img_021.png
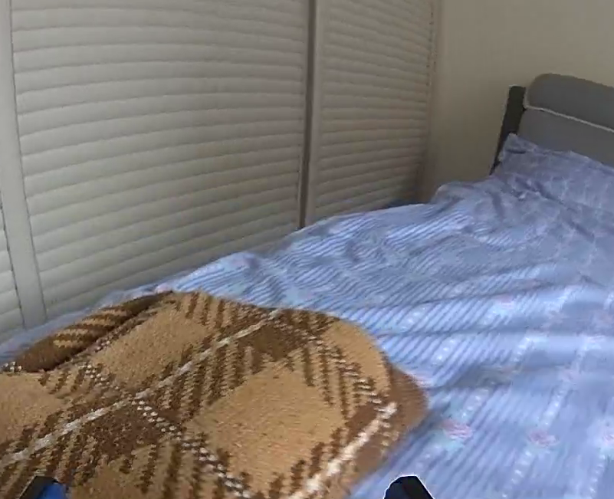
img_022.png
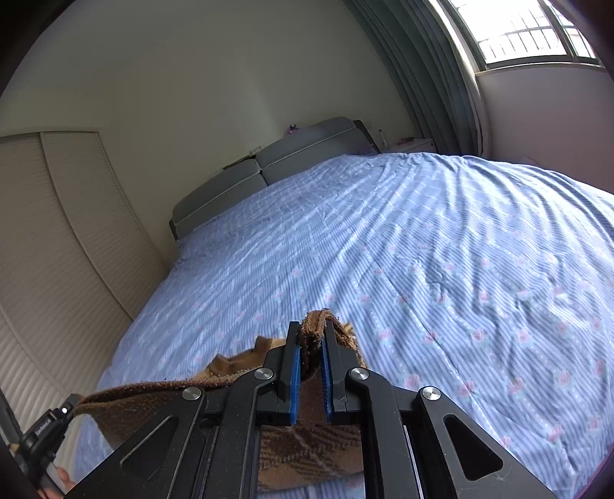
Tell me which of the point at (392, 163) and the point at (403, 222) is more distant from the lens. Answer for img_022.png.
The point at (392, 163).

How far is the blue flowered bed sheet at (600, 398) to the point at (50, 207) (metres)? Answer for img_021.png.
Roughly 0.914 metres.

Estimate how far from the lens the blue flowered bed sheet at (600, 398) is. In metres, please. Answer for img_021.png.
Roughly 0.341 metres.

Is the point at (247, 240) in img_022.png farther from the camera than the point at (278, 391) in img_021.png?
Yep.

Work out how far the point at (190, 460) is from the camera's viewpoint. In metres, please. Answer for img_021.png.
Roughly 0.175 metres.

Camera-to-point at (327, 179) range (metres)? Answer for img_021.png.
Roughly 1.594 metres.

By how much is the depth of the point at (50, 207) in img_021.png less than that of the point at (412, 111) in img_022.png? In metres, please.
0.948 metres.

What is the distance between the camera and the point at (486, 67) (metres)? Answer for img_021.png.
Roughly 1.891 metres.

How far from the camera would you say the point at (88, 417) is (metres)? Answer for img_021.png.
Roughly 0.193 metres.

